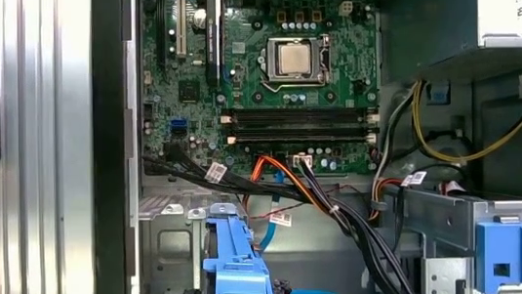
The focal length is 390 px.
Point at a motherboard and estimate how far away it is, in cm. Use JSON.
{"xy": [261, 65], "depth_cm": 39.9}
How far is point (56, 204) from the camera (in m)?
0.419
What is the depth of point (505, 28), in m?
0.260
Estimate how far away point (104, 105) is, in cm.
24.2
